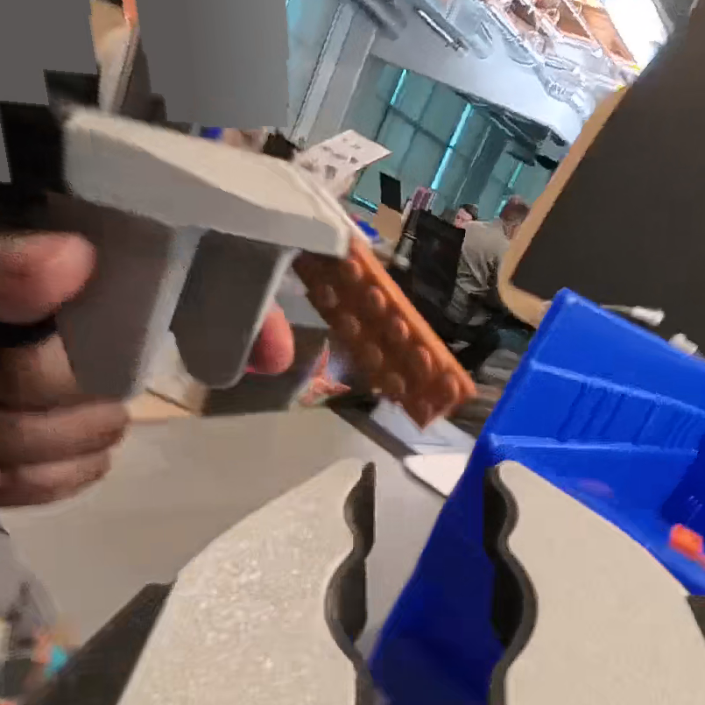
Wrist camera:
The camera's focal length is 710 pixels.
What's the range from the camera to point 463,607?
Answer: 218 mm.
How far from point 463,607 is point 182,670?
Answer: I get 159 mm.
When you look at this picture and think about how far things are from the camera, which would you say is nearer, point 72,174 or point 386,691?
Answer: Point 72,174 is in front.
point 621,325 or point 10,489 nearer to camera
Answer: The nearer one is point 10,489.
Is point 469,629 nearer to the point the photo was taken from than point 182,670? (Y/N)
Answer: N
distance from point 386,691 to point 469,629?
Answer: Around 43 mm.
